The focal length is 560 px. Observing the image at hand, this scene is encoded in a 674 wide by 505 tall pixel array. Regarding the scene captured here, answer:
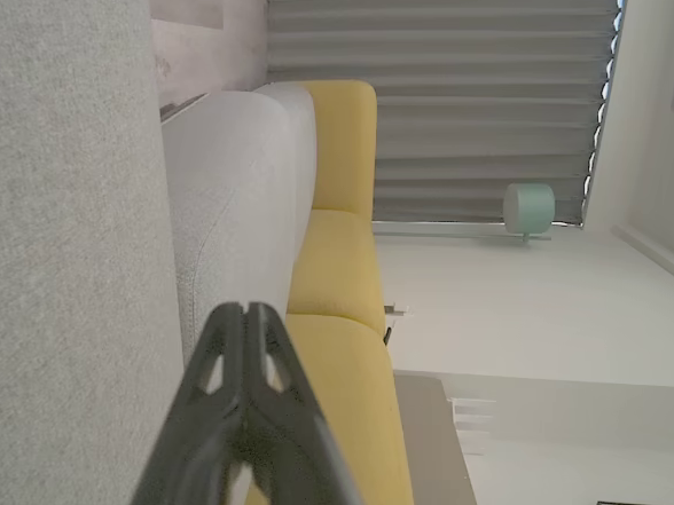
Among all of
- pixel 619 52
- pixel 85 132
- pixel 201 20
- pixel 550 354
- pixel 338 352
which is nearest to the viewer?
pixel 85 132

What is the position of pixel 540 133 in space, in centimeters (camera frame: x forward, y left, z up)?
(375.5, -124.4, 74.0)

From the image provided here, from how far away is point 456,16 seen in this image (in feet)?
11.585

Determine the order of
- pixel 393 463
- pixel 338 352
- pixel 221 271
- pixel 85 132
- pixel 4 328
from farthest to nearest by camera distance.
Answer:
pixel 338 352
pixel 393 463
pixel 221 271
pixel 85 132
pixel 4 328

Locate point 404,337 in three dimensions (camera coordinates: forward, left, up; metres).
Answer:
(2.338, -0.265, -0.346)

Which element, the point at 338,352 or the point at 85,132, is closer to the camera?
the point at 85,132

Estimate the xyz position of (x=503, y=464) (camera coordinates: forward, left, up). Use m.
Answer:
(2.057, -0.581, -0.751)

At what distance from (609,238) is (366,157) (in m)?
1.772

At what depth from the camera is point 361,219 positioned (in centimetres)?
287.5

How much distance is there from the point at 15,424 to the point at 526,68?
3.840 metres

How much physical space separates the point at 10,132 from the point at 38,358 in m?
0.087

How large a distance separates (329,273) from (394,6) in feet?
7.041

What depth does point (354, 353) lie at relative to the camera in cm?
159.3

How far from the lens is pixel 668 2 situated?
11.403 feet

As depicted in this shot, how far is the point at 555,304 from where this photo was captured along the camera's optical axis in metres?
2.742

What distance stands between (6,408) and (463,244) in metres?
3.443

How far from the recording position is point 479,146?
377.8 cm

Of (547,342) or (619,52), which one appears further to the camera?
(619,52)

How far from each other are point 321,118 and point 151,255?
8.687ft

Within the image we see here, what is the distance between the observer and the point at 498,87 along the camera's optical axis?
3.665 meters

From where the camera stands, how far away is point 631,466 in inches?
82.72

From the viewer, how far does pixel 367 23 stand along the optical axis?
11.615 ft

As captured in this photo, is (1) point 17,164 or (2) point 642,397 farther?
(2) point 642,397
